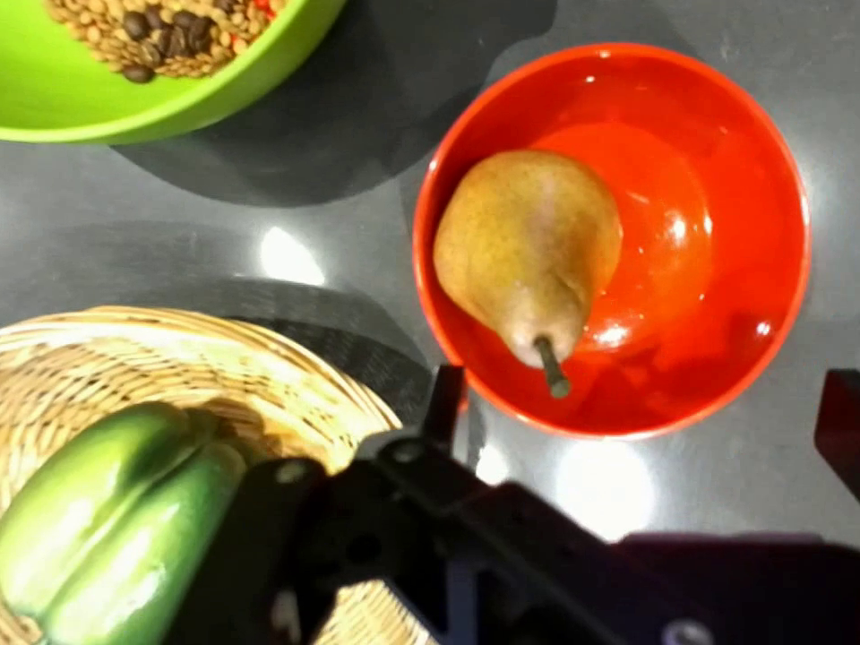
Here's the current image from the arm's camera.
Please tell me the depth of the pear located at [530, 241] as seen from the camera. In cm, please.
approx. 19.2 cm

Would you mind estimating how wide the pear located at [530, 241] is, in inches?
approx. 2.3 in

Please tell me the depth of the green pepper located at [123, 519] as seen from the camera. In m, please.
approx. 0.219 m

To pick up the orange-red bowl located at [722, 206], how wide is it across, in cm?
approx. 13.7 cm

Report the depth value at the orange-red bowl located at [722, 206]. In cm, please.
approx. 26.8 cm

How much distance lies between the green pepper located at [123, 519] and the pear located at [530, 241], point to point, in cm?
approx. 16.4 cm

